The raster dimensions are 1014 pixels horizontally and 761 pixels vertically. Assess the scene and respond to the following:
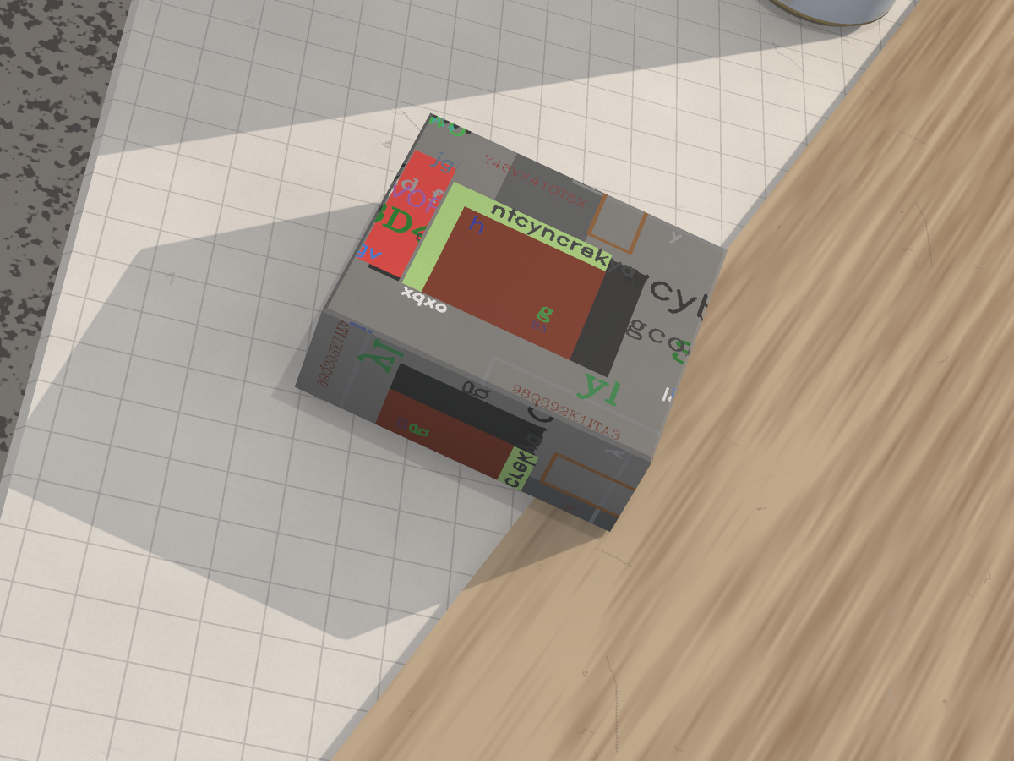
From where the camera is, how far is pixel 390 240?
457 mm

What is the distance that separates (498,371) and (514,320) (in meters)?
0.016

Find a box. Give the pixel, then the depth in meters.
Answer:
[515, 322], 0.453 meters

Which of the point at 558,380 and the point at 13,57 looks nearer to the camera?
the point at 558,380

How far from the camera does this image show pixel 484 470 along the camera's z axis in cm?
45.9

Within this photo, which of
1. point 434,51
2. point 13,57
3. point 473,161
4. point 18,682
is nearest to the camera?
point 18,682

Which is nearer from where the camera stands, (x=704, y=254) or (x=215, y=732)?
(x=215, y=732)

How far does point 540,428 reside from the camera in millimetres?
444

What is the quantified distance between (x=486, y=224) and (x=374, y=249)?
30 millimetres

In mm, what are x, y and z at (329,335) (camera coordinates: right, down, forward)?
(-39, -10, 444)

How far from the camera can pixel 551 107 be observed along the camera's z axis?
54.7cm

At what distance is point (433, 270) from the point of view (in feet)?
1.493

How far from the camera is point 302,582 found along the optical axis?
43.2cm

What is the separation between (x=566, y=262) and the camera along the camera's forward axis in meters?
0.469

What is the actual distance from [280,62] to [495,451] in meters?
0.134

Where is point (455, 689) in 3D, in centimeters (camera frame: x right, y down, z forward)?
(-1.1, 6.4, 42.5)

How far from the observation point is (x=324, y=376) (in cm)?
45.4

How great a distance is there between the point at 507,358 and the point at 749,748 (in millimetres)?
98
